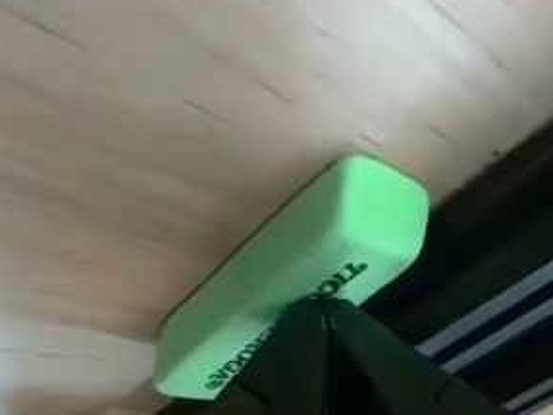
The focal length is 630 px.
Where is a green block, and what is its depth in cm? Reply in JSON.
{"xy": [295, 276], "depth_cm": 10.1}
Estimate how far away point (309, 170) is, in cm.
9.6
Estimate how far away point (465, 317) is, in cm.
10.8
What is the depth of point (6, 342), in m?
0.11
